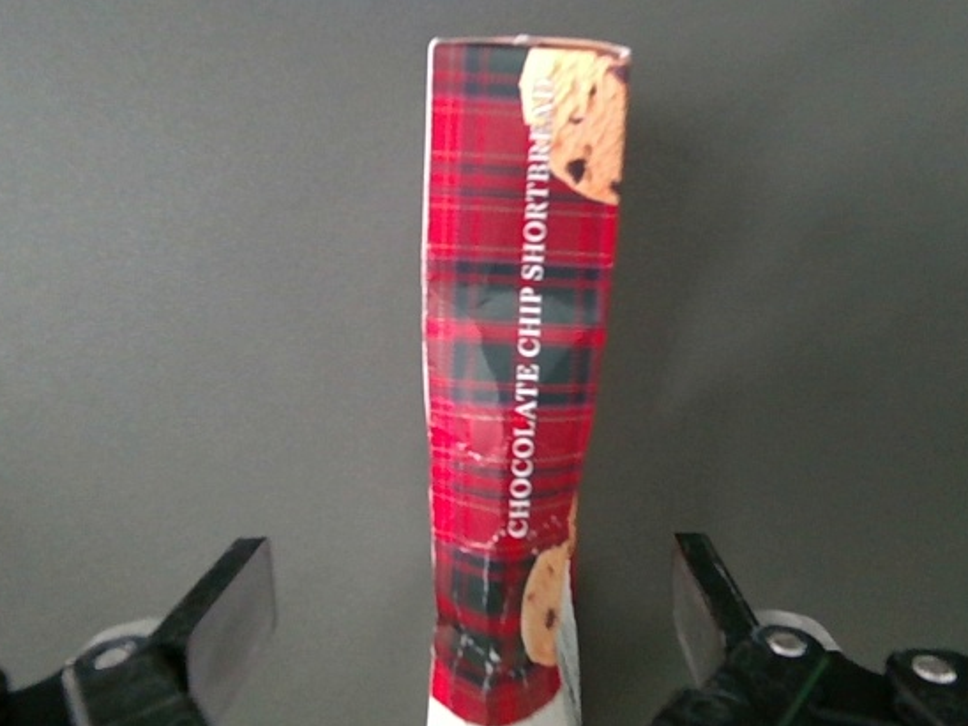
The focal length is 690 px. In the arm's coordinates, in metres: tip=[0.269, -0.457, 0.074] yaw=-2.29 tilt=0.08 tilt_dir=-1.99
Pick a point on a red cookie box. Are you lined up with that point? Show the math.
Red cookie box: pixel (527, 398)
Where the gripper would land: (466, 537)
Gap right in the image ≈ 0.014 m
Gap up in the image ≈ 0.037 m
Image right, in the arm's axes = (cos(yaw), sin(yaw)) = (cos(-2.29), sin(-2.29)) = (-0.659, -0.752)
Image up, in the arm's axes = (-sin(yaw), cos(yaw)) = (0.752, -0.659)
Move = gap right × image right + gap up × image up = 0.014 × (-0.659, -0.752) + 0.037 × (0.752, -0.659) = (0.019, -0.035) m
Goal = tip + move = (0.269, -0.457) + (0.019, -0.035) = (0.288, -0.492) m
Length of the move = √(0.019² + (-0.035)²) = 0.040 m
Lined up (within 0.02 m)? 0.040 ≥ 0.02, so no
